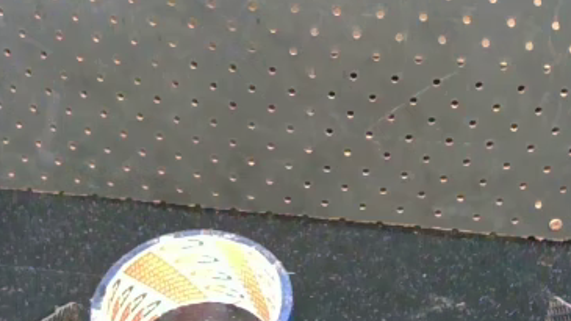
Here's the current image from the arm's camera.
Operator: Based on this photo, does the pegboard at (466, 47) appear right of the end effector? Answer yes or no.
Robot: yes
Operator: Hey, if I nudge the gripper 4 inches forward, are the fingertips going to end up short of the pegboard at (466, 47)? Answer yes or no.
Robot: yes
